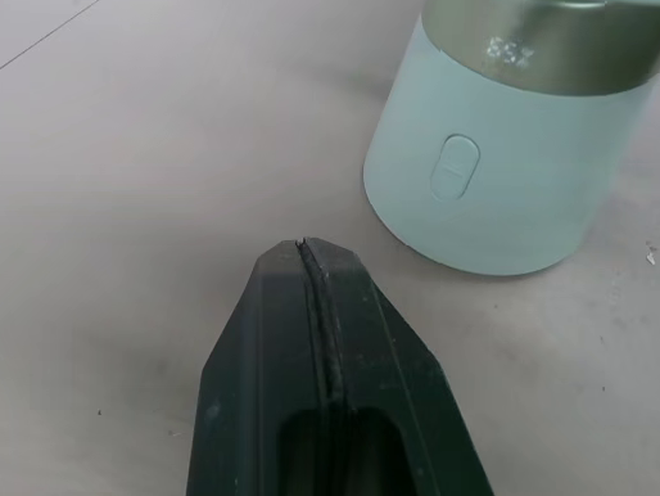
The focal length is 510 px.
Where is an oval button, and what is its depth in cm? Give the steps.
Pixel: (456, 165)
Edge pixels: (437, 162), (472, 175)
Span in pixels = sqrt((472 - 437)**2 + (175 - 162)**2) = 37 px
Real span ~ 1.0 cm
Distance from the camera = focal length * real span / span in pixels = 510 * 1.0 / 37 = 13.8 cm
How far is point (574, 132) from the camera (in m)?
0.127
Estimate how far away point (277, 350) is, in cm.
6.3
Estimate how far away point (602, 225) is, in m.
0.174
